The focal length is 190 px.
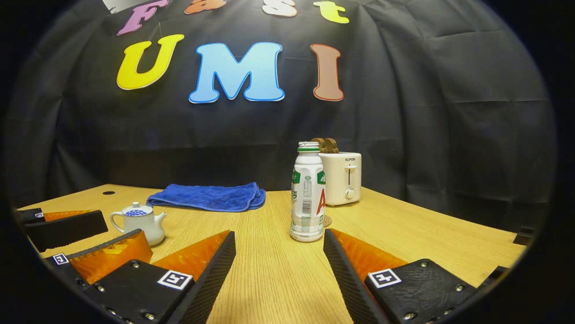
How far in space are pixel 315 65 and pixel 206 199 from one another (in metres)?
0.701

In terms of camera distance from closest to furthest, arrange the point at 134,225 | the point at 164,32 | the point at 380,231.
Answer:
the point at 134,225, the point at 380,231, the point at 164,32

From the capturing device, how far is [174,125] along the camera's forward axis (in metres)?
0.561

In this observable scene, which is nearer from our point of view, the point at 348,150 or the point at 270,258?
the point at 270,258

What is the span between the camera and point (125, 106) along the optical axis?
1.617 feet

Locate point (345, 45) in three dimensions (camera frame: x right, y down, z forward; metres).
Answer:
(0.299, -0.651, 0.711)

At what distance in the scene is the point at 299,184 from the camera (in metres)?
0.301

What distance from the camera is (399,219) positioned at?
380 millimetres

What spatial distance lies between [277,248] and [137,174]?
2.125ft

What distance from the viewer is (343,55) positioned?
2.323 feet

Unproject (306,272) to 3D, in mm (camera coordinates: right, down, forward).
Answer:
(30, 181, 223)

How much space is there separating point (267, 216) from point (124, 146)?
64.1 cm

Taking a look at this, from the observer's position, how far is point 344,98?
28.40 inches

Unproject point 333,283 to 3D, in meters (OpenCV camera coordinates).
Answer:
(0.063, 0.184, 0.191)

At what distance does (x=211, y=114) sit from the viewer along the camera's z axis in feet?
1.913

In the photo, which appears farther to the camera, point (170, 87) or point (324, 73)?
point (324, 73)

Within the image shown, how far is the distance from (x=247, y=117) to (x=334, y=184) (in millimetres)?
385

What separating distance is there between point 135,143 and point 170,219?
0.415 meters

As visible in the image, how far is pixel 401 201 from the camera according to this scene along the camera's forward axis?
1.683 ft

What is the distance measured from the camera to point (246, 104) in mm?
608

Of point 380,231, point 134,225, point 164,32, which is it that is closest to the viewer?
point 134,225

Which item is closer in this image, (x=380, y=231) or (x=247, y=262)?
(x=247, y=262)

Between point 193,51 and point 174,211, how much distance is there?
0.664m
